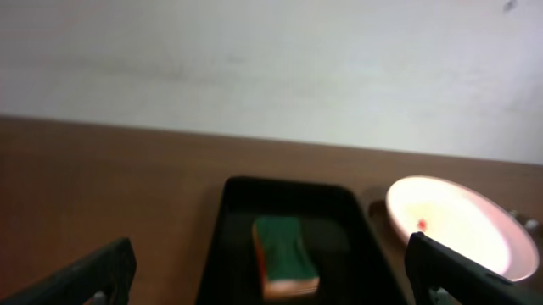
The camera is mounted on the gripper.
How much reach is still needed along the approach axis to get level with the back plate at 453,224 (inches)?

Around 10.0 inches to go.

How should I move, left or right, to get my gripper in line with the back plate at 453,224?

I'm going with right.

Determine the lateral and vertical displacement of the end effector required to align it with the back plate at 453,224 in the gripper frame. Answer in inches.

Shift 10.8 inches to the right and 8.2 inches down.

